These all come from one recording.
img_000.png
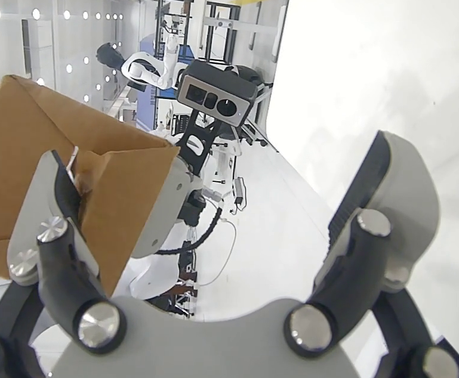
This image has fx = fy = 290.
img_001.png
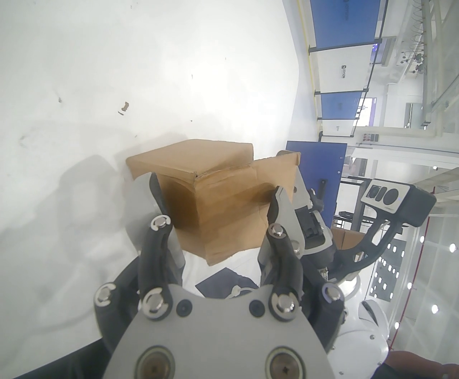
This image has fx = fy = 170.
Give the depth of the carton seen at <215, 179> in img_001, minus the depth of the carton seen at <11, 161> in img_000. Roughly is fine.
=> -28 mm
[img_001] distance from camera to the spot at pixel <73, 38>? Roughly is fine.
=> 101 mm
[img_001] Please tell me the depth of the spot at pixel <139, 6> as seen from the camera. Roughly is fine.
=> 133 mm
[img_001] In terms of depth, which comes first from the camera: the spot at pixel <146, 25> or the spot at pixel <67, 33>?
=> the spot at pixel <67, 33>
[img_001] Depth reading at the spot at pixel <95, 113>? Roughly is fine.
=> 121 mm
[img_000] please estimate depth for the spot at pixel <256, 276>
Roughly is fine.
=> 2802 mm
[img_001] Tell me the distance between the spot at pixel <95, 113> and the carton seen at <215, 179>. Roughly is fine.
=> 105 mm
